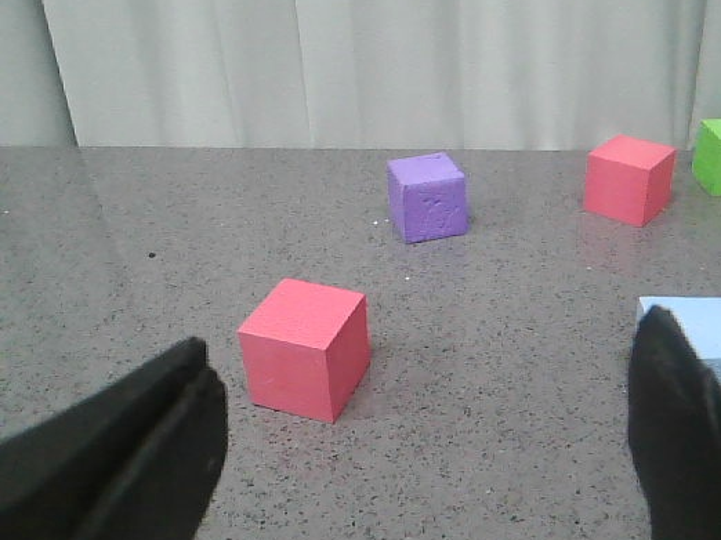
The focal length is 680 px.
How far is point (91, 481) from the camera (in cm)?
7.3
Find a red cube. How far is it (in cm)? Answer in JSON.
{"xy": [305, 334], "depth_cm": 40.7}
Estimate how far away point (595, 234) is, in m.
0.624
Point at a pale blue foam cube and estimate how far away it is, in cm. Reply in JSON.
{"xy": [716, 330], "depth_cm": 40.8}
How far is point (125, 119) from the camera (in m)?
0.812
